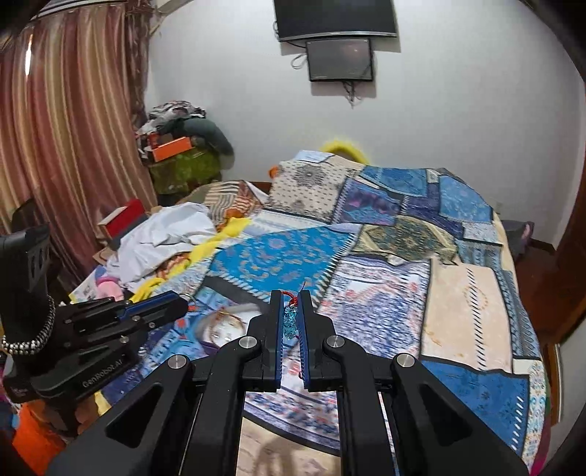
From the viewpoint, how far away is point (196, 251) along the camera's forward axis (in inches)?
21.83

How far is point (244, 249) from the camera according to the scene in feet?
1.420

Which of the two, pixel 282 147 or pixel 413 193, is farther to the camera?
pixel 282 147

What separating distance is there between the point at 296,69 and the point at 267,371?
160.0cm

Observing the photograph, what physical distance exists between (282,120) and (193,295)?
1414 millimetres

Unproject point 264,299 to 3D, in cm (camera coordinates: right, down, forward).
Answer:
(-3.4, 9.3, 36.1)

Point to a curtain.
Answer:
[62,147]

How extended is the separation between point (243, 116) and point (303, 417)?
176.8cm

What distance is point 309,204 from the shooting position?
649 millimetres

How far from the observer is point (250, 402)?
18.3 centimetres

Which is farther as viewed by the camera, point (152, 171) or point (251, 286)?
point (152, 171)

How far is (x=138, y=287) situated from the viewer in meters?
0.607

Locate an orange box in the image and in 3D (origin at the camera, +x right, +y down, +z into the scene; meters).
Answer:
[172, 150], at (-0.775, -0.632, 1.333)

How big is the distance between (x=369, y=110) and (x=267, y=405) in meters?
1.491

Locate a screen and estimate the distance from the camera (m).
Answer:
(339,60), 0.978 m

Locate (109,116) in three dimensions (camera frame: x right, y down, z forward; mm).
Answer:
(-1387, -989, 1168)

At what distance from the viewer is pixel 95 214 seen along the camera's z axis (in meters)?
1.259

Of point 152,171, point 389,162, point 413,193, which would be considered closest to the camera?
point 413,193

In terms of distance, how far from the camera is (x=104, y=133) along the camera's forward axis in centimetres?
119.0

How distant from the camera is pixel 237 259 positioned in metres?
0.414
